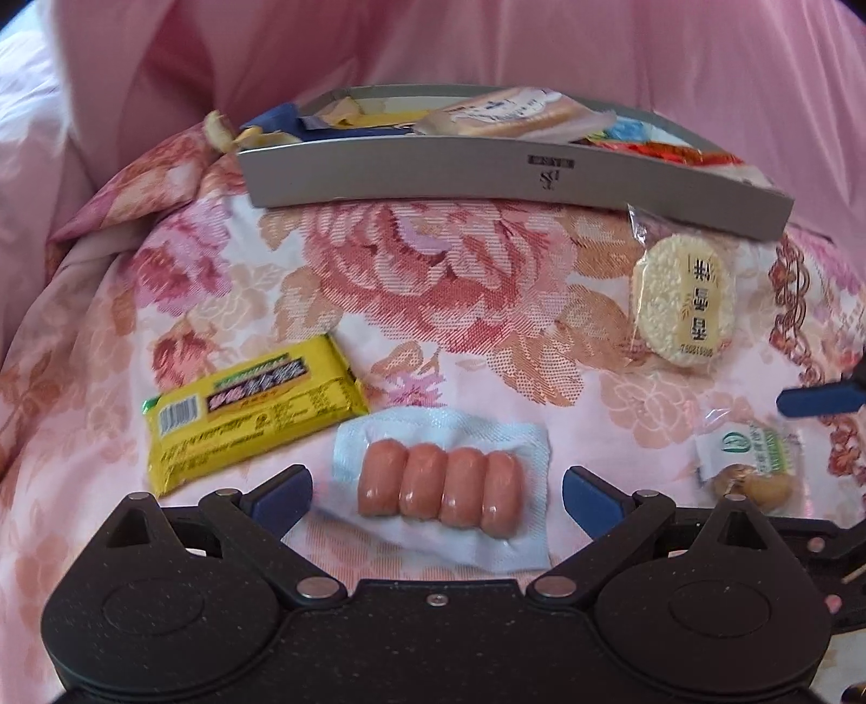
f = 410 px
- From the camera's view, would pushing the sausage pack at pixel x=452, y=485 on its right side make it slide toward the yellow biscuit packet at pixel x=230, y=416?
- Yes
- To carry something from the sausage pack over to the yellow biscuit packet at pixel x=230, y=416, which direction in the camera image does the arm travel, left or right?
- Left
